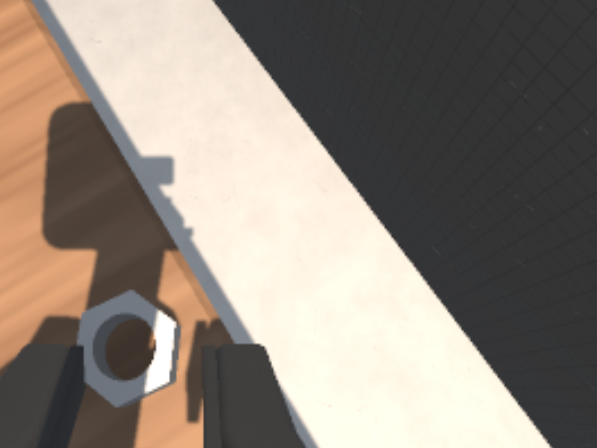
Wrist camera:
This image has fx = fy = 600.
So how far away from us is the spot at (356, 259) in this picture? Answer in a sentence.
The depth is 988 millimeters.
What's the z-distance of the nut at (98, 338) from the camera? Answer in a sentence.
I'd say 121 millimeters.
Depth of the spot at (371, 234) from the viewer? Tell me briefly.
Somewhere near 1000 millimeters.
